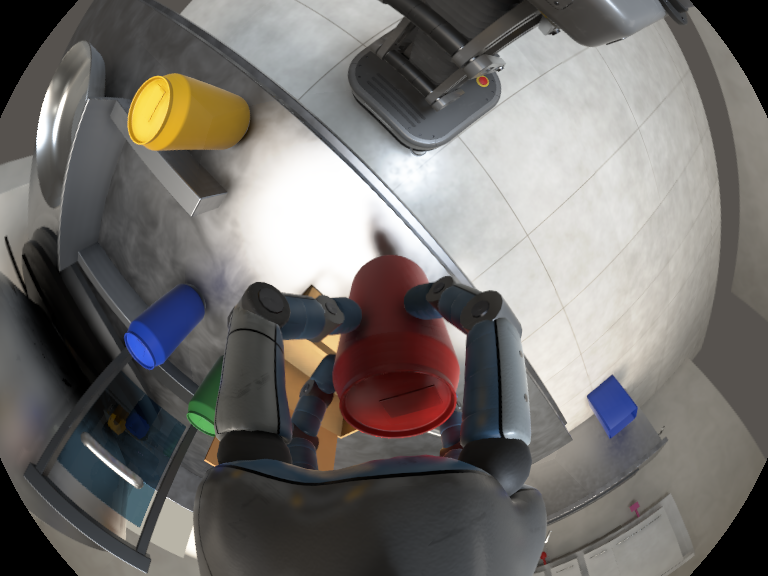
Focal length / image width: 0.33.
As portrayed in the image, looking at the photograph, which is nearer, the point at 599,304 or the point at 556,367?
the point at 599,304

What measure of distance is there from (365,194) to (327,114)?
0.94 m

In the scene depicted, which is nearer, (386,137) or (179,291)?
(179,291)

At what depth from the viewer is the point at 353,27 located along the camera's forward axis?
682 mm

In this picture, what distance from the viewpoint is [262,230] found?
245mm

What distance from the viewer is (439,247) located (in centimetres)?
30.8

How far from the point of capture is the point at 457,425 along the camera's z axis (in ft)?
0.36

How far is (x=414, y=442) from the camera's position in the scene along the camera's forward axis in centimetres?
42.5

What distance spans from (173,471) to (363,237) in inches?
18.29

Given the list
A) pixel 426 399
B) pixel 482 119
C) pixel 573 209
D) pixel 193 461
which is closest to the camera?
pixel 426 399

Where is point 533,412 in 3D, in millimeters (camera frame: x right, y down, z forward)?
(299, 249, 402)

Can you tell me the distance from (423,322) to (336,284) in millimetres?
181

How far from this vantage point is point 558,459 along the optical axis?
77.55 inches

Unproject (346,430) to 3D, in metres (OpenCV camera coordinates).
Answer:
(-0.050, 0.191, 0.300)

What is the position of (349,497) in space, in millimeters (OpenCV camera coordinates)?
(-4, 27, 24)

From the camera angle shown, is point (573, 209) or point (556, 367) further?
point (556, 367)

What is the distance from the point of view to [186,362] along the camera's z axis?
0.34 m

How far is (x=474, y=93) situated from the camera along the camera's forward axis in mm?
650

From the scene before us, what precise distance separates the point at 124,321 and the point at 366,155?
1006 mm

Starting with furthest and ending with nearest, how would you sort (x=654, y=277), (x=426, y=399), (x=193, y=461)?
(x=654, y=277), (x=193, y=461), (x=426, y=399)

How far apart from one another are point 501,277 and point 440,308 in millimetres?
1283

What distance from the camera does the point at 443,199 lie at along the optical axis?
105.6cm

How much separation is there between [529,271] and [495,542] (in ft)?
4.67
